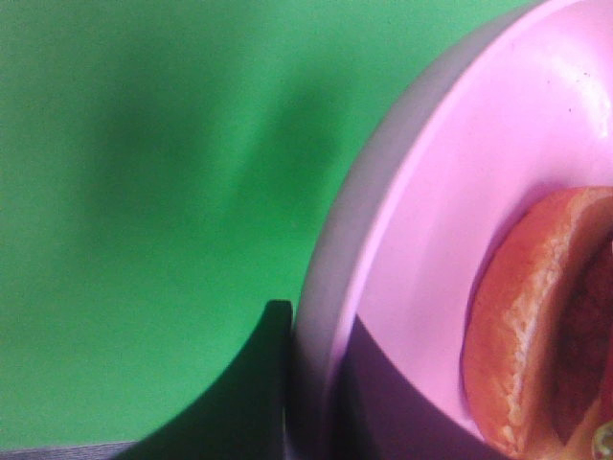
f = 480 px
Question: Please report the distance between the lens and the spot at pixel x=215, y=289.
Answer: 221mm

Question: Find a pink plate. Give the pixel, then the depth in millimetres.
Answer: x=450, y=181, 145mm

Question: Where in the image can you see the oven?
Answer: not in the image

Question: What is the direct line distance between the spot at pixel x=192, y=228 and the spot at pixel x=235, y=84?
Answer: 66mm

